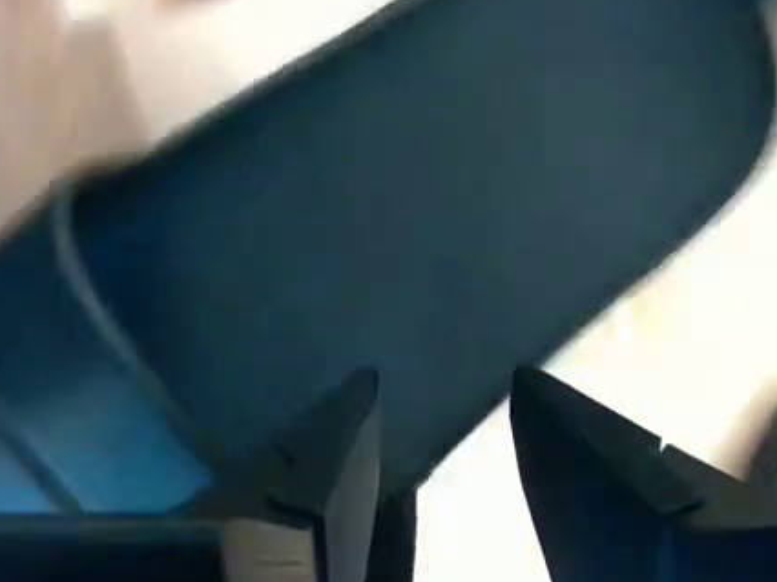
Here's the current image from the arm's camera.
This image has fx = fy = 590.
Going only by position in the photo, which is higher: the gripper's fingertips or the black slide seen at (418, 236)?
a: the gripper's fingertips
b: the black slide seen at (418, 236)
b: the black slide seen at (418, 236)
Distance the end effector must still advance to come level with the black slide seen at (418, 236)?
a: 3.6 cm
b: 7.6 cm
a: 3.6 cm
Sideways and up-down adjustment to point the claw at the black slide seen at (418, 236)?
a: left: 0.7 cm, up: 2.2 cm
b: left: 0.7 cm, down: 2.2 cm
a: left: 0.7 cm, up: 2.2 cm
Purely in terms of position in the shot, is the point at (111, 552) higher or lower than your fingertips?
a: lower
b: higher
a: lower
